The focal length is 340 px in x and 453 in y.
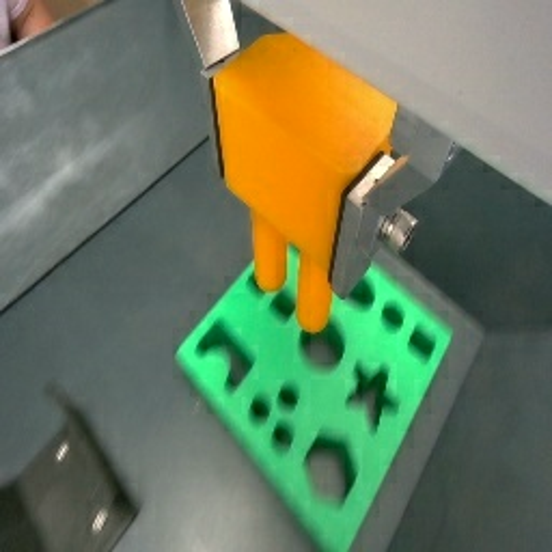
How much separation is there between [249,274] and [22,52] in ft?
1.288

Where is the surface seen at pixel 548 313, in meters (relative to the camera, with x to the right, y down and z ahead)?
(0.321, 0.033, 0.383)

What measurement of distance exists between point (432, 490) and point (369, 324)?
0.146 m

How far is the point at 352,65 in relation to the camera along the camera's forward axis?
76 millimetres

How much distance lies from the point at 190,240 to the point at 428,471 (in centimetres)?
38.6

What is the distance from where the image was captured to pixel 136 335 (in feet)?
1.459

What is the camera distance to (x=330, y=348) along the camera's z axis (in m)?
0.435

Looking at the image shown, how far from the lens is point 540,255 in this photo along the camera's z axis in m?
0.361

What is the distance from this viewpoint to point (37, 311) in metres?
0.458

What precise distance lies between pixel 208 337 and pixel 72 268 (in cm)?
24.0

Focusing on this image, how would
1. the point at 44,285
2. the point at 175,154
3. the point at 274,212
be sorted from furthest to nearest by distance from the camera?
the point at 175,154 > the point at 44,285 > the point at 274,212

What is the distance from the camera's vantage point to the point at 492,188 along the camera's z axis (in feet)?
1.196

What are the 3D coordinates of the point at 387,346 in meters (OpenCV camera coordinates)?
(0.136, 0.061, 0.388)

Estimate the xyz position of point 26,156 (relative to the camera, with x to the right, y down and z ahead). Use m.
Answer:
(-0.339, -0.125, 0.465)

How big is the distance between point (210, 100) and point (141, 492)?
1.136 feet

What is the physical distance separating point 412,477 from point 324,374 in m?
0.133

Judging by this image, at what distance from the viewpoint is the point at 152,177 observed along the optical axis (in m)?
0.553

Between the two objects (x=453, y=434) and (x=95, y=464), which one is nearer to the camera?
(x=95, y=464)

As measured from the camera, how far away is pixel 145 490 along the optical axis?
1.204 ft

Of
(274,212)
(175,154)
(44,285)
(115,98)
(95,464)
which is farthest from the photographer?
(175,154)

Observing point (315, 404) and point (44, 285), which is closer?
point (315, 404)

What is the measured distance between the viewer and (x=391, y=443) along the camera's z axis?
34.3 centimetres

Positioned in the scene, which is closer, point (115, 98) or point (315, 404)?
point (315, 404)
